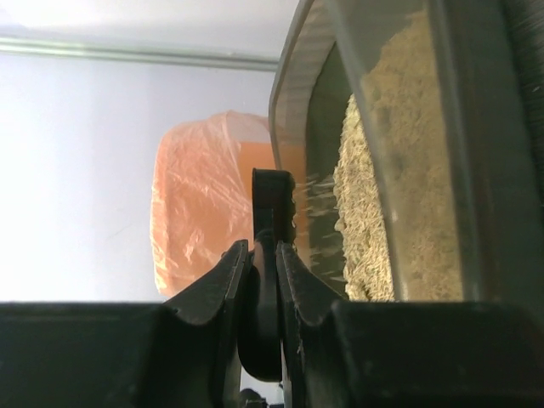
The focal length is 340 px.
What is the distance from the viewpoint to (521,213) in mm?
161

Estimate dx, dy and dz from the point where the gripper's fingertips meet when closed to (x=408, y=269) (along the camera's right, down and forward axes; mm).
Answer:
(67, 11, 4)

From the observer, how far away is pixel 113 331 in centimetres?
3.2

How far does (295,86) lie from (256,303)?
30.0cm

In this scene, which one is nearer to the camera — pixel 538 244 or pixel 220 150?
pixel 538 244

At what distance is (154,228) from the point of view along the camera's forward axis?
398mm

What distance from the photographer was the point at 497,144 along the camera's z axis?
16.1 cm

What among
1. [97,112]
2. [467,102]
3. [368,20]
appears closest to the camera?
[467,102]

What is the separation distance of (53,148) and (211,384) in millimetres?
931

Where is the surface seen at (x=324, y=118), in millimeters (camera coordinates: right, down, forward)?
(69, -108, 404)

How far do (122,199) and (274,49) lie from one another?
534mm

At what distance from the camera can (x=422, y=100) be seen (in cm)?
16.3

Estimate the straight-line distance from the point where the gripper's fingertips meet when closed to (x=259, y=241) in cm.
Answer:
0.4

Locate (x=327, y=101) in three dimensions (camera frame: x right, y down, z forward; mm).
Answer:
(71, -125, 393)

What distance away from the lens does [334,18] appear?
0.184 m

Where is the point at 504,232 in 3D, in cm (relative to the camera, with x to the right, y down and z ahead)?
(10.9, 1.1, 15.2)

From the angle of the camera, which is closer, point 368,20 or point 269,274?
point 269,274

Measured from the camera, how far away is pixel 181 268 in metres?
0.414

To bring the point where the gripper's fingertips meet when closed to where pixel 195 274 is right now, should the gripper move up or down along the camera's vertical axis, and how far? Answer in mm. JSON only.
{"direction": "down", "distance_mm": 66}

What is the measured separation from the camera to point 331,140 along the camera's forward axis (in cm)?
40.8

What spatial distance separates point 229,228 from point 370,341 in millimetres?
376

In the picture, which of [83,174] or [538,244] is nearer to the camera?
[538,244]

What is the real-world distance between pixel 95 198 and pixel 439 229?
0.859 meters

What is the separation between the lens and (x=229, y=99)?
0.879 metres

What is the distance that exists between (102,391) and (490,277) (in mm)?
155

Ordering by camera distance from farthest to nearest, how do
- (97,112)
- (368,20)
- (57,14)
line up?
(97,112) → (57,14) → (368,20)

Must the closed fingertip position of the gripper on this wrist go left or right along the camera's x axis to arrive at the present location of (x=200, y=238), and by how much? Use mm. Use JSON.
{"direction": "left", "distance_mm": 78}
